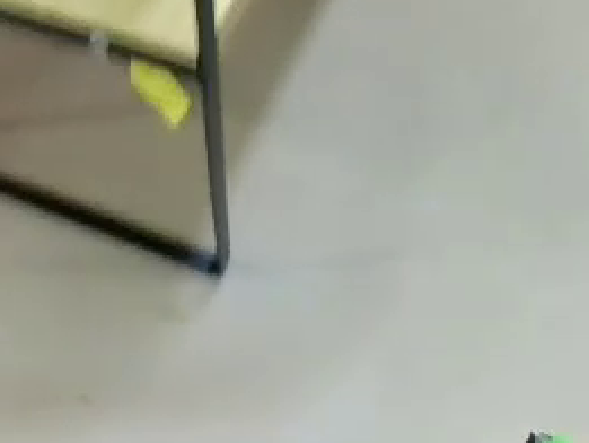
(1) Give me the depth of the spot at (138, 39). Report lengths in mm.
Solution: approx. 251 mm
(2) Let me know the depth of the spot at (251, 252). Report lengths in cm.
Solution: approx. 40 cm
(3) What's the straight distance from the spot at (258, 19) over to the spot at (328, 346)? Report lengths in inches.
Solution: approx. 8 in
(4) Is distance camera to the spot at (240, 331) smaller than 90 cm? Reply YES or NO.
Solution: YES
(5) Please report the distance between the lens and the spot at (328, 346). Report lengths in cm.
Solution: approx. 37 cm
